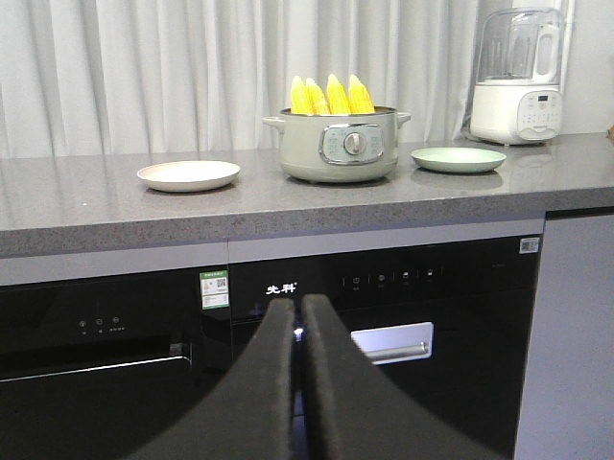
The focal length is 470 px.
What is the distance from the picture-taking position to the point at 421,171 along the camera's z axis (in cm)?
102.5

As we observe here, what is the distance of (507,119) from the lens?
129.0 cm

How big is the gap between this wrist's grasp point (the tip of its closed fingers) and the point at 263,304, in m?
0.701

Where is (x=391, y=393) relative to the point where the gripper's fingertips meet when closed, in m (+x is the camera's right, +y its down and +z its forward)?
(0.015, -0.001, -0.044)

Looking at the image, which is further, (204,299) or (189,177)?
(189,177)

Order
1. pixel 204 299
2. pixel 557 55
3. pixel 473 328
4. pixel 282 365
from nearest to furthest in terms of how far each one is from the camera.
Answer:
pixel 282 365 < pixel 204 299 < pixel 473 328 < pixel 557 55

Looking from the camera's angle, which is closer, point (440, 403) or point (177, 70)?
point (440, 403)

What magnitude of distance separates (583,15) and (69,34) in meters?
1.463

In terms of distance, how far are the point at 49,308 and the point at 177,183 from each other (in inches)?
10.99

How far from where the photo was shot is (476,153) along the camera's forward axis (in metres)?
1.102

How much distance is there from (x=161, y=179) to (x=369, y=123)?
0.413 m

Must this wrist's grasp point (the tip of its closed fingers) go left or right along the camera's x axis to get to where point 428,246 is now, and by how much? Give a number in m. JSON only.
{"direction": "right", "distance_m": 0.233}

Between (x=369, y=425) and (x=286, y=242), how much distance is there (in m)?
0.719

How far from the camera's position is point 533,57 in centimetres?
131.0

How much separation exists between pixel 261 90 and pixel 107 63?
39.4 centimetres

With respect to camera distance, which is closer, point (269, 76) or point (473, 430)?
point (473, 430)

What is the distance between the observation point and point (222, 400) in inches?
2.95

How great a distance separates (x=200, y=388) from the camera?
82.1 centimetres

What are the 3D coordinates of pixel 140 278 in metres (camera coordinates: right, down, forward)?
(-0.244, 0.108, 0.748)

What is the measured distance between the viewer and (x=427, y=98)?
4.664 ft

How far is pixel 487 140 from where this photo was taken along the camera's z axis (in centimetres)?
136.8

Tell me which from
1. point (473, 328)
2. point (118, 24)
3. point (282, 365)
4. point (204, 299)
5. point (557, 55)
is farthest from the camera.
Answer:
point (557, 55)

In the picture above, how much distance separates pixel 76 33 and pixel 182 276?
2.556 feet

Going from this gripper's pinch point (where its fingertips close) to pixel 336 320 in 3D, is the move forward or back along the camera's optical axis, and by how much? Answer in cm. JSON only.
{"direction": "back", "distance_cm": 1.9}

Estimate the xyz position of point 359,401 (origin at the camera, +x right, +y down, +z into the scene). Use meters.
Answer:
(0.010, 0.029, 0.073)

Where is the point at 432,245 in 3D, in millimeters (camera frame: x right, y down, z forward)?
(240, 64, 846)

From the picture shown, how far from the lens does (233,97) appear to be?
1318 millimetres
